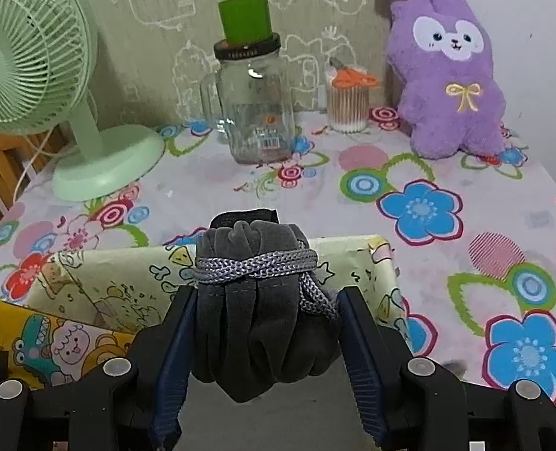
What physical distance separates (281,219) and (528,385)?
29.1 centimetres

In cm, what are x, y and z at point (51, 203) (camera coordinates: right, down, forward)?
(-29.9, -2.5, 42.4)

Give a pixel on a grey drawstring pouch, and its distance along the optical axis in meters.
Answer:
(256, 314), 0.108 meters

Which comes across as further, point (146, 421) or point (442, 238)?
point (442, 238)

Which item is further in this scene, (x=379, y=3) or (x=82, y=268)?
(x=379, y=3)

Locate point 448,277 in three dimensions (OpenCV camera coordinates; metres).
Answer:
(0.134, 0.042, 0.268)

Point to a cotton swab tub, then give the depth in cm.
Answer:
(349, 98), 41.9 cm

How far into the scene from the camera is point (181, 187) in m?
0.41

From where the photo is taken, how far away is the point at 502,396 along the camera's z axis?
2.74 inches

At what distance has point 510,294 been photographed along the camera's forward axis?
9.60 inches

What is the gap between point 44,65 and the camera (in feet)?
0.90

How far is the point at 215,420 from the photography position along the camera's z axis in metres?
0.20

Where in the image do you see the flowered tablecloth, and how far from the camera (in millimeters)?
[511,272], 258 millimeters

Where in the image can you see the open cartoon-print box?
(127, 278)

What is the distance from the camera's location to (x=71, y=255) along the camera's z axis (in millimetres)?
192

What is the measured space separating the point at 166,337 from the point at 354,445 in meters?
0.15

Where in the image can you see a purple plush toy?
(448,80)

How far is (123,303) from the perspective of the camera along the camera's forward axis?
0.21 metres

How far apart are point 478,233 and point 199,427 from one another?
0.889 ft

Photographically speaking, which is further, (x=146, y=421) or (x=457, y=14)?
(x=457, y=14)

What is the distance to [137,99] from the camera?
523 millimetres

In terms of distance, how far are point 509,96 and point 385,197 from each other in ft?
1.09

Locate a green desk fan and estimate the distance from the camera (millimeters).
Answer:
(25, 68), 267 millimeters
